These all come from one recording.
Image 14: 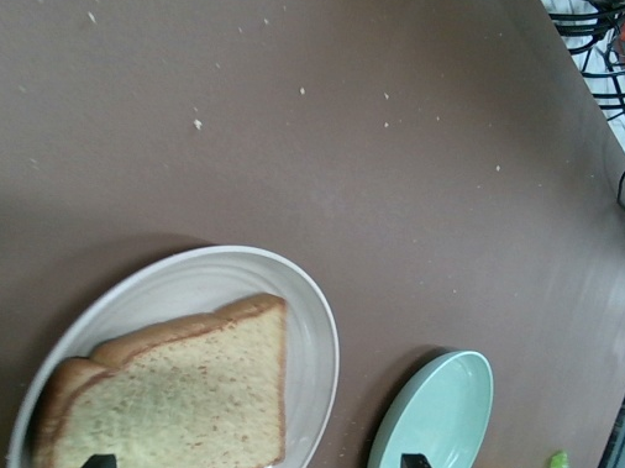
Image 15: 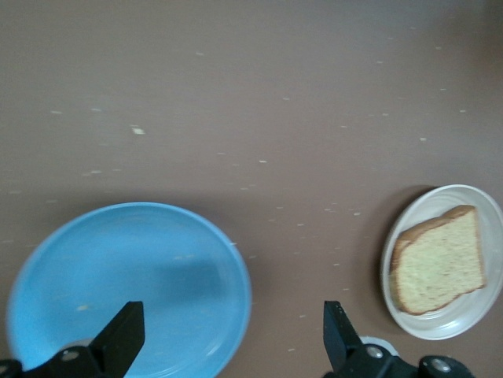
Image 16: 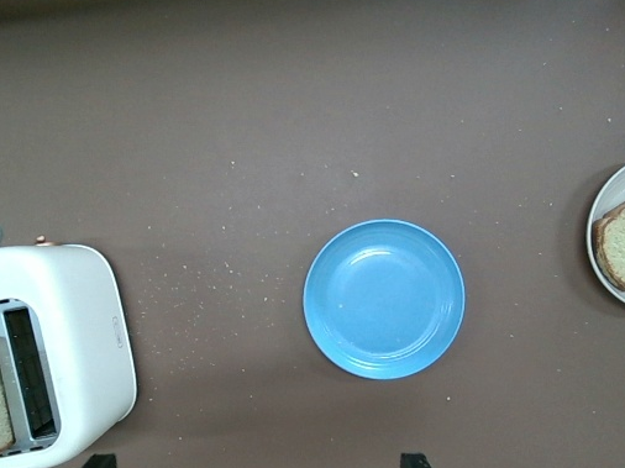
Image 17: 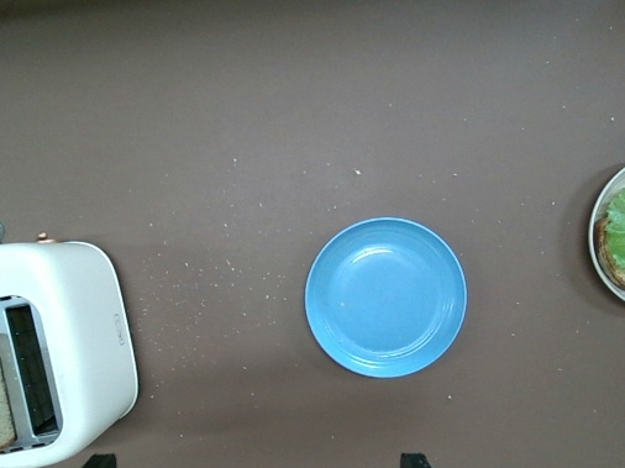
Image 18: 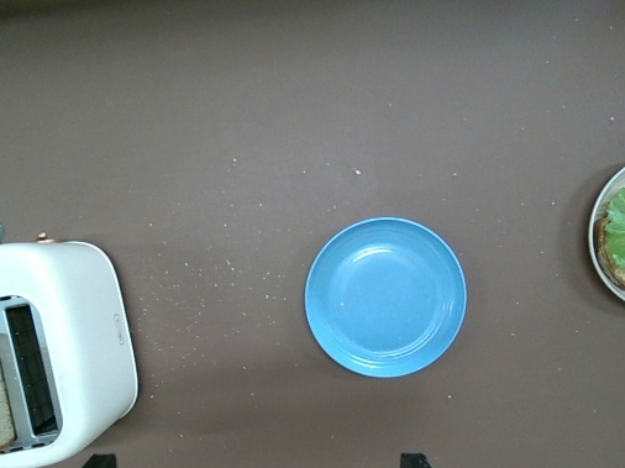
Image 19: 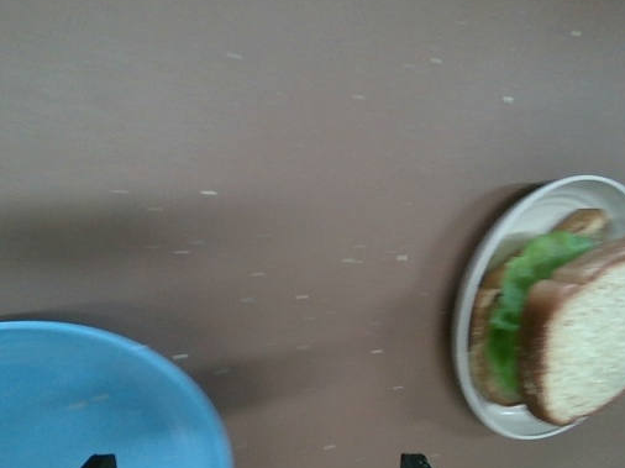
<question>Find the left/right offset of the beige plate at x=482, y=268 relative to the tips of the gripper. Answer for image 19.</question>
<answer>right: 13.6 centimeters</answer>
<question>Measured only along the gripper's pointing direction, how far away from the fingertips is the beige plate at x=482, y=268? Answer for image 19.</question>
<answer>15.5 centimeters</answer>
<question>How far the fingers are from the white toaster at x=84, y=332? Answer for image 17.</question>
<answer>37.8 centimeters</answer>
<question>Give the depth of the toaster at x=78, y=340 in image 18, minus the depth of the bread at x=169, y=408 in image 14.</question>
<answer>22.3 centimeters</answer>
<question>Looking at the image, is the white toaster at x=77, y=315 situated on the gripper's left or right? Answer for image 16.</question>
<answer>left</answer>
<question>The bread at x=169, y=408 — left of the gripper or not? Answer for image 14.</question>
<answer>yes</answer>
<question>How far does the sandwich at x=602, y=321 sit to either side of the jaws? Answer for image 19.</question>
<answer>right: 19.7 centimeters</answer>
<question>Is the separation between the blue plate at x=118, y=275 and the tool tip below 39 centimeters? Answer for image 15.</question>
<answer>yes</answer>
